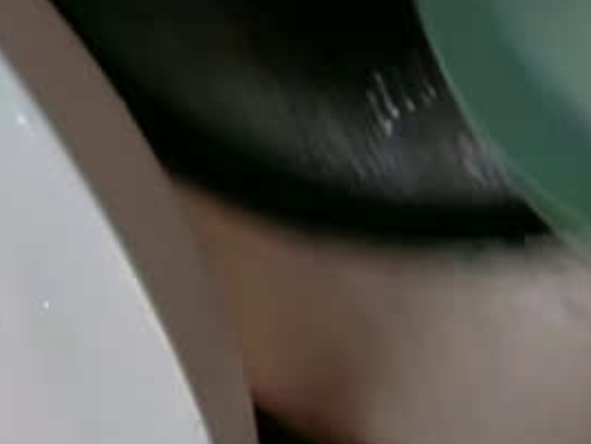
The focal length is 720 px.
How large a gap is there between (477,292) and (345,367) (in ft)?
0.237

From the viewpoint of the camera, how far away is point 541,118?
0.190 metres

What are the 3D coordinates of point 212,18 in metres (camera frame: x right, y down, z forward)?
(-0.028, -0.068, 0.243)

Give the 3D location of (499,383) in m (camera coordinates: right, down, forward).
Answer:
(0.070, 0.056, 0.253)

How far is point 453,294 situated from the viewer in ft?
0.808

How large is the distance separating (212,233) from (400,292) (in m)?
0.082

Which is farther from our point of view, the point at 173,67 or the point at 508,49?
the point at 173,67

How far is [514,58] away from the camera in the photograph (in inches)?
7.39

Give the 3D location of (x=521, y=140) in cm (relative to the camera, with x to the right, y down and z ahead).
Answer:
(5.9, -2.1, 19.3)

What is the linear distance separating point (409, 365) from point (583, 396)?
0.061 meters

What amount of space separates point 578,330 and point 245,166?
12.5 centimetres

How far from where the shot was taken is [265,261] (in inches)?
11.22

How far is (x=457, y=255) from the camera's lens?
0.238m

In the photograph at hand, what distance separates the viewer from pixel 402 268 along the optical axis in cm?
25.2

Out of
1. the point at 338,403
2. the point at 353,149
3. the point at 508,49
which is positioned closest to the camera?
the point at 508,49

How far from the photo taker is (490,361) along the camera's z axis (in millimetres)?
251

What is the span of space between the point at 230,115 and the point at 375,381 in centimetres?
11.8

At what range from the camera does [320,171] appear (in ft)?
0.820

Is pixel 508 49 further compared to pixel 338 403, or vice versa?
pixel 338 403

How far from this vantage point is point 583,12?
17.6cm

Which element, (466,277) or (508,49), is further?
(466,277)

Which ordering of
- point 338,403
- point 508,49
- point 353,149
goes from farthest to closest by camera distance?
point 338,403
point 353,149
point 508,49

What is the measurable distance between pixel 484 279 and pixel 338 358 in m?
0.077
